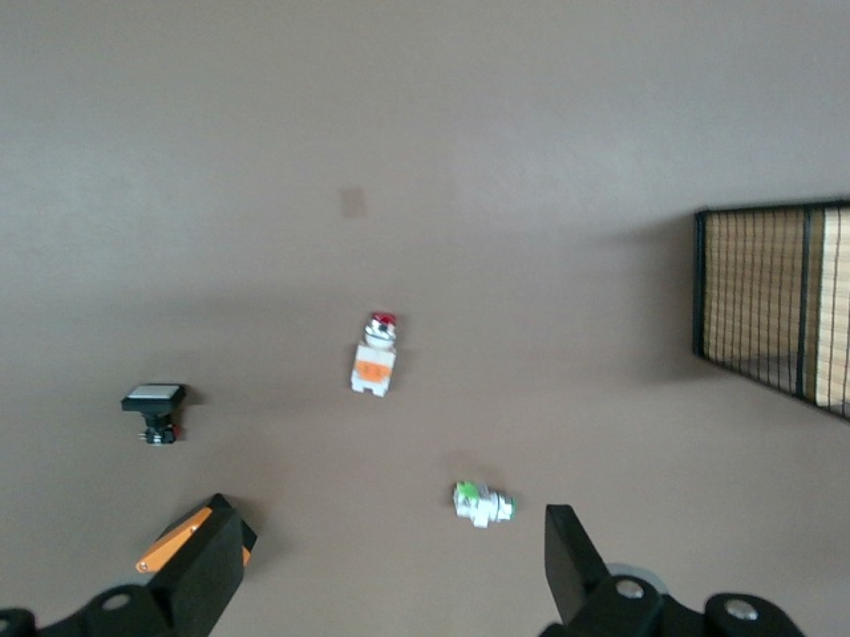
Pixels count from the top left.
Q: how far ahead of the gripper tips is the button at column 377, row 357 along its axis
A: Around 352 mm
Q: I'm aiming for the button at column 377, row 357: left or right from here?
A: Left
